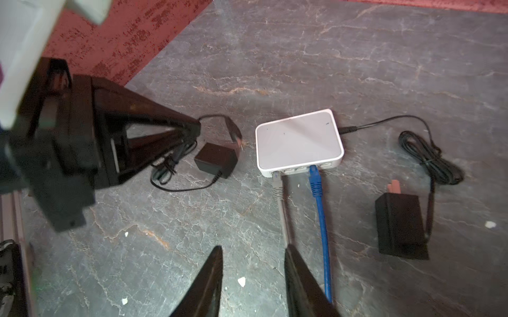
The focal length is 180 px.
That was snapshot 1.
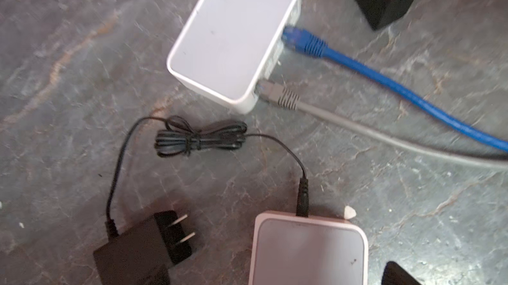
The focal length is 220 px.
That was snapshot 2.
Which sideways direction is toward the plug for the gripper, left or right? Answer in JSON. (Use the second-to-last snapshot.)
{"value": "right"}
